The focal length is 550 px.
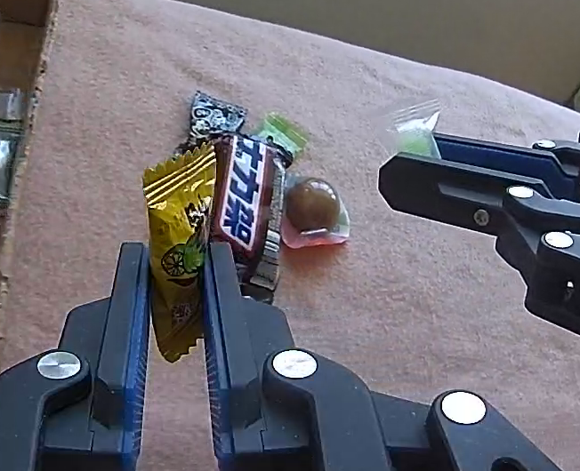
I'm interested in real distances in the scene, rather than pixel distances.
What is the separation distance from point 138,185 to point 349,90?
0.522 feet

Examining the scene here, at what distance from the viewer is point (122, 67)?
26.5 centimetres

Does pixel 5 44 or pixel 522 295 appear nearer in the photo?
pixel 5 44

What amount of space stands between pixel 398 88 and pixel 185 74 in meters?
0.151

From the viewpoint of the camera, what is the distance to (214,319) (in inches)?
3.87

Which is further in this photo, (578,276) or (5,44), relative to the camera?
(5,44)

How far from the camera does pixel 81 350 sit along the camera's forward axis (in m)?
0.087

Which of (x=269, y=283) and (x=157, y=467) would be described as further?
(x=269, y=283)

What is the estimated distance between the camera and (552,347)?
278 mm

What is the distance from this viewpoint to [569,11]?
2.793 ft

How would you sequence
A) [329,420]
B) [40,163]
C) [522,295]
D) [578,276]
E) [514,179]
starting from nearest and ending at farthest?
[329,420] → [578,276] → [514,179] → [40,163] → [522,295]

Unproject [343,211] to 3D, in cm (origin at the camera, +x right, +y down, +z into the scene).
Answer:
(2.6, -1.1, 26.8)

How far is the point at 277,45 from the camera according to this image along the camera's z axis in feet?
1.074

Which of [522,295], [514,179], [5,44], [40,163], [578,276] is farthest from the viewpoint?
[522,295]

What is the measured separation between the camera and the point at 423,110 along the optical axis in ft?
1.152

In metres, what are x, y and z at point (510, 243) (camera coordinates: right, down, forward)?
(0.059, 0.005, 0.139)

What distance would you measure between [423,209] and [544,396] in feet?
0.523

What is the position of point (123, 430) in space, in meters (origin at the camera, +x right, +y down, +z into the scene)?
(-0.023, 0.030, 0.075)

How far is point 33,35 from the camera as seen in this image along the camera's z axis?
24.8 cm

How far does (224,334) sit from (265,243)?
0.129m

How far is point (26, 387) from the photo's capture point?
7.4 cm

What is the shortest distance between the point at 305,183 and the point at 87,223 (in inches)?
3.93

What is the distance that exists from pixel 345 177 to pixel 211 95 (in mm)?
83
